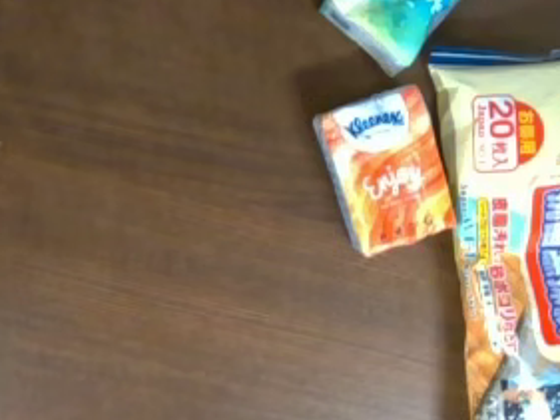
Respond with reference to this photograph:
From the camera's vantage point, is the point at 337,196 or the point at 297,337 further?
the point at 297,337

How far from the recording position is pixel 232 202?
1.110 feet

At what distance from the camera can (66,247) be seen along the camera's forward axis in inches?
12.93

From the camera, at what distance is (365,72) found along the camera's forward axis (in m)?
0.344

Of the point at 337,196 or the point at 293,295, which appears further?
the point at 293,295

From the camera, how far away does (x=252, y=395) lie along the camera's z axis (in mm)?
345

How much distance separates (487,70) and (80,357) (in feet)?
0.827

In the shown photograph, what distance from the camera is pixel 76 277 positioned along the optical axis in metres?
0.330

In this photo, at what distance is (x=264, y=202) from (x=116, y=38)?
0.111 meters

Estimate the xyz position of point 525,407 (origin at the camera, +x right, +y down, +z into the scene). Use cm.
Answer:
(12.3, 9.9, 32.3)

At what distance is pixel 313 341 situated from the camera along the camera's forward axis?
34.7cm

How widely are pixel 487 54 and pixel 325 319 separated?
160mm

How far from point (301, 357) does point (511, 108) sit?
16.6cm

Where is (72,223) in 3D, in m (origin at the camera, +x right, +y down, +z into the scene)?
(-0.106, 0.007, 0.328)

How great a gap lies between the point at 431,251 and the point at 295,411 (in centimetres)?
11.4

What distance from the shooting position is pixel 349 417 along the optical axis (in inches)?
13.86

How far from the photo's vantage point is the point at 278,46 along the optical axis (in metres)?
0.337

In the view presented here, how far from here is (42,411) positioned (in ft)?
1.085

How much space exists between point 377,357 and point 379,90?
0.144 m

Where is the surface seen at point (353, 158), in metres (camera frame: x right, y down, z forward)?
(0.035, -0.025, 0.312)
